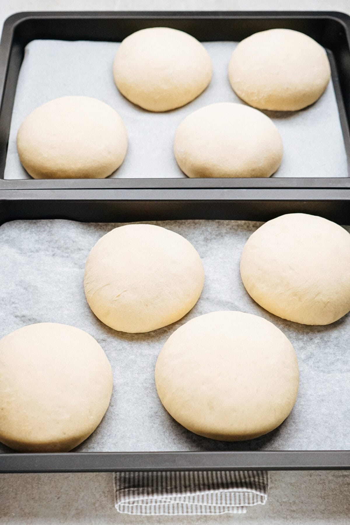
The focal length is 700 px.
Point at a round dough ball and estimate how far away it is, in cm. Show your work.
Pixel: (228, 375)
Opposite edges: (156, 370), (297, 381)
Apparent size = sqrt((297 - 156)**2 + (381 - 370)**2) = 141 px
True size ~ 11.2 cm
Depth = focal length * true size / apparent size = 700 * 11.2 / 141 = 55.6 cm
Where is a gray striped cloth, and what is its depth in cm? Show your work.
Pixel: (189, 491)
Opposite edges: (115, 493), (267, 490)
Apparent size = sqrt((267 - 115)**2 + (493 - 490)**2) = 152 px
True size ~ 12.1 cm
Depth = focal length * true size / apparent size = 700 * 12.1 / 152 = 55.7 cm
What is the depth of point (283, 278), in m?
0.601
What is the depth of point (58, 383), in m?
0.545
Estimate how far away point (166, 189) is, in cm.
63.2
